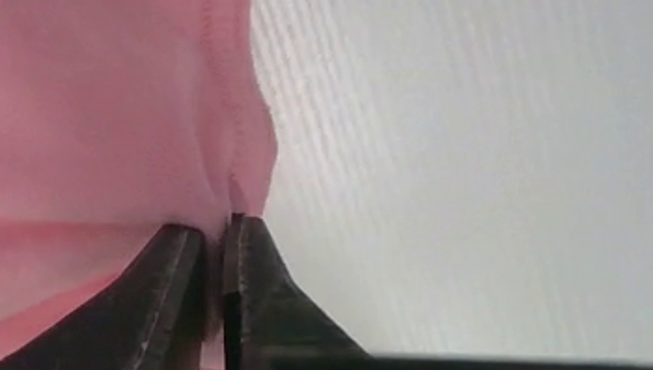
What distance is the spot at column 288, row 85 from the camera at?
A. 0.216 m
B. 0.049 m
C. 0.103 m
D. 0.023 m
A
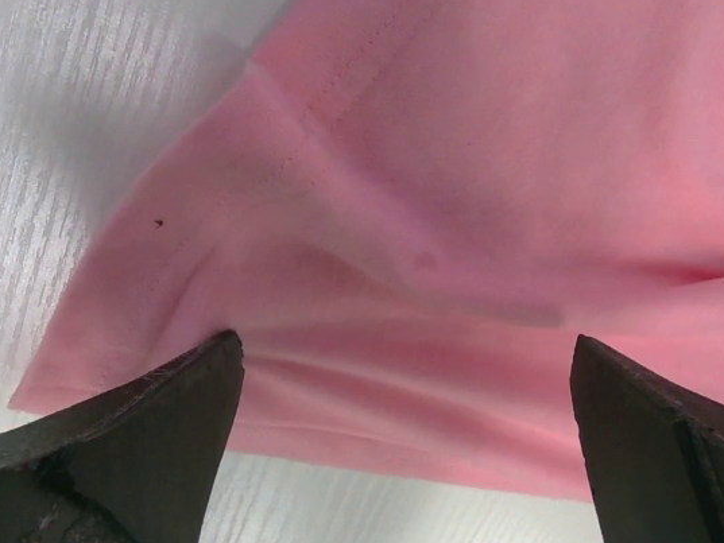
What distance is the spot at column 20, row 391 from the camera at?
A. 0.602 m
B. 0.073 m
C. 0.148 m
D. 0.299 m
C
